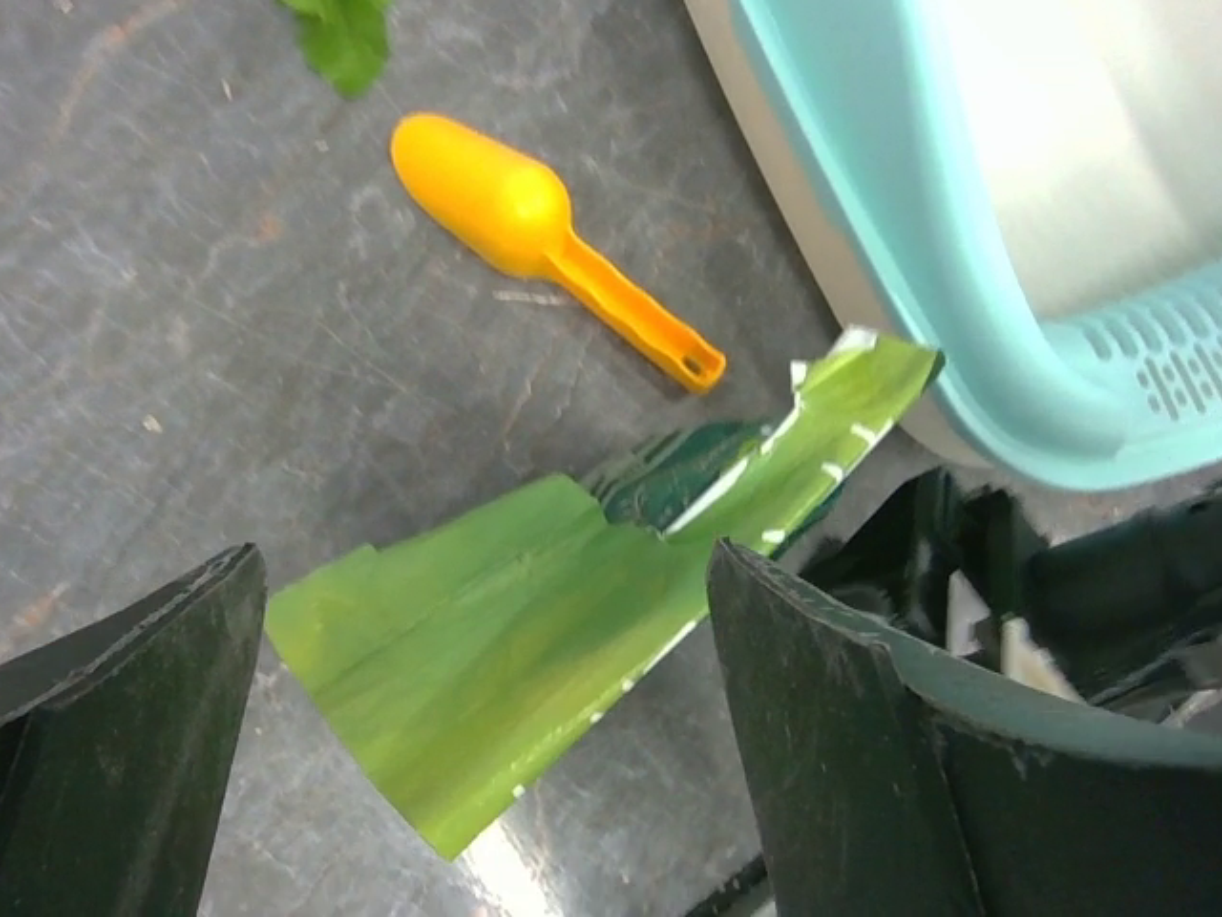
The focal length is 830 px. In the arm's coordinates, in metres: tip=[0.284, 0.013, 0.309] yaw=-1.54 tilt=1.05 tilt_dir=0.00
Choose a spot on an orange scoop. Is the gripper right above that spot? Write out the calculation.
Orange scoop: pixel (491, 191)
Where the gripper would land: (471, 583)
Error right in the image ≈ 0.013 m
Error up in the image ≈ 0.211 m
Image right, in the arm's axes = (cos(yaw), sin(yaw)) = (cos(-1.54), sin(-1.54)) = (0.031, -1.000)
Image up, in the arm's axes = (-sin(yaw), cos(yaw)) = (1.000, 0.031)
Move = error right · image right + error up · image up = 0.013 · (0.031, -1.000) + 0.211 · (1.000, 0.031) = (0.211, -0.006) m
New position = tip + move = (0.284, 0.013) + (0.211, -0.006) = (0.495, 0.007) m
Length of the move = √(0.211² + (-0.006)²) = 0.211 m
Lined up (within 0.02 m)? 0.211 ≥ 0.02, so no
